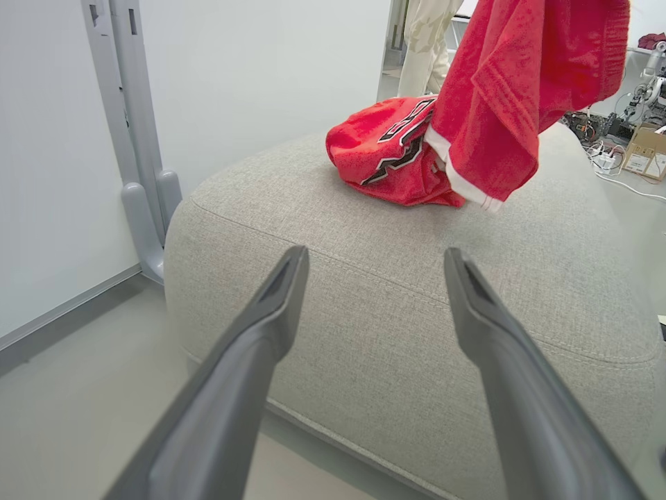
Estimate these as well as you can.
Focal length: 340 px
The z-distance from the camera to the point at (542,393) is 5.7 centimeters.
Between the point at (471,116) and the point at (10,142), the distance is 54.6 centimeters.
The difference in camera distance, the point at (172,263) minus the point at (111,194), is -17.0 centimeters.
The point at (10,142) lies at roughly 43.9 centimeters from the camera.
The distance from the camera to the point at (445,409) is 29.0 centimeters.
